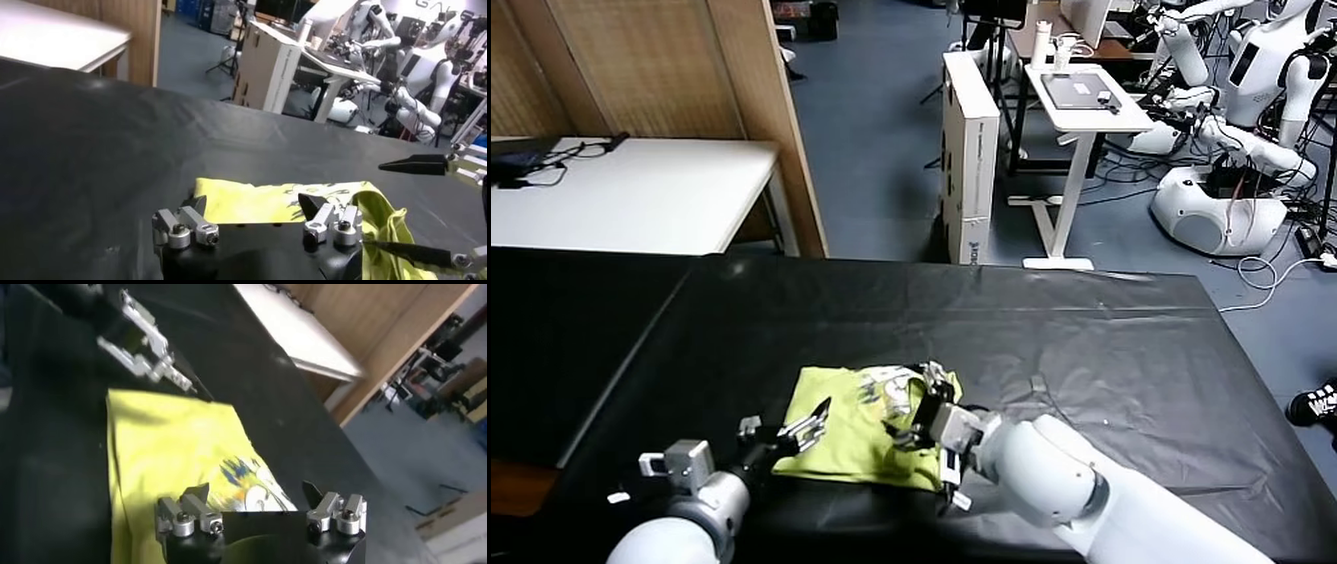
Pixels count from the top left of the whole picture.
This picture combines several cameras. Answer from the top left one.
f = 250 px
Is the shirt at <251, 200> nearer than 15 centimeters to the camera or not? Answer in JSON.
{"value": false}

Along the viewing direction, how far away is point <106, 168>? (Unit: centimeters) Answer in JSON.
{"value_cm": 33}

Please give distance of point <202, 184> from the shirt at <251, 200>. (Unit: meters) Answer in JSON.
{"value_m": 0.07}

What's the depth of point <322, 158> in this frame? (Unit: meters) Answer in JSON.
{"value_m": 0.51}

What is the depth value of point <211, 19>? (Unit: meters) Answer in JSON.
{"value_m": 5.75}

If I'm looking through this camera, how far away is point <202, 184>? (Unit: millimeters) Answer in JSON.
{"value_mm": 321}

